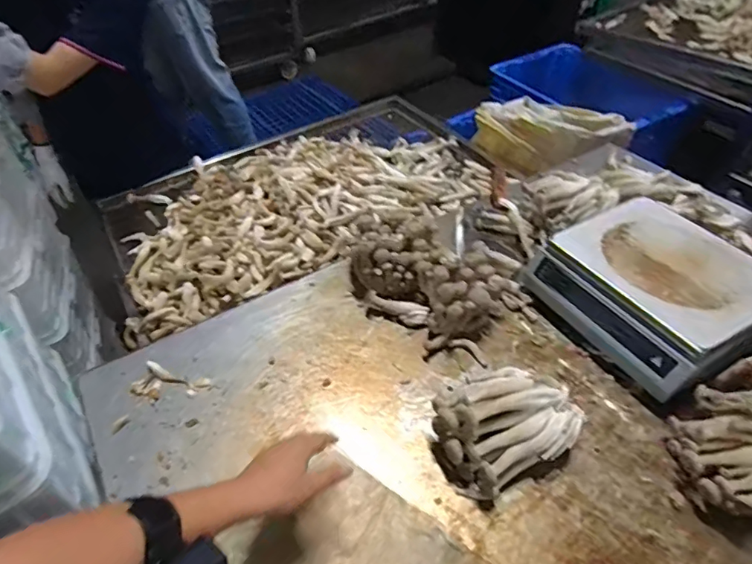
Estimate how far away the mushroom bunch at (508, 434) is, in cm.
62.8
